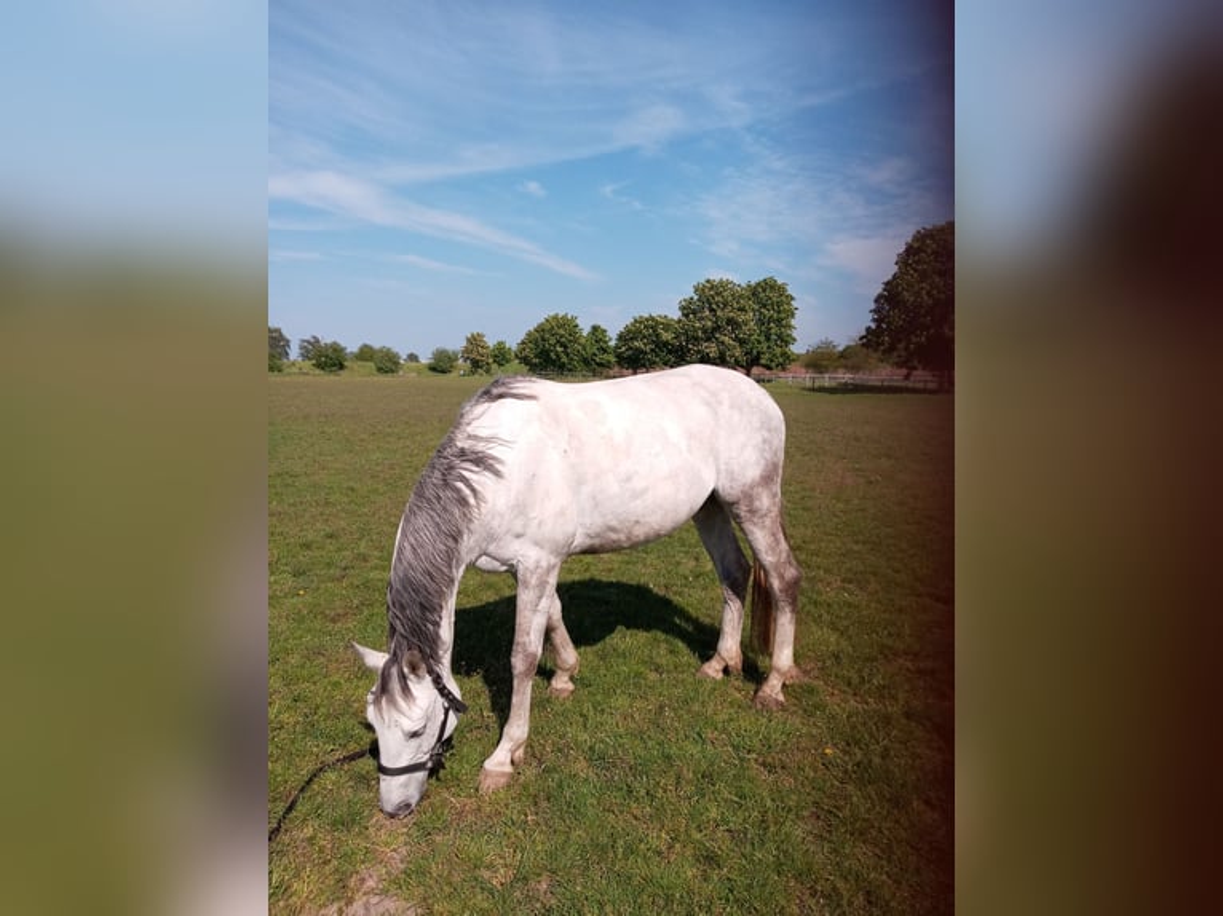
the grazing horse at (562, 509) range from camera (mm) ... 2697
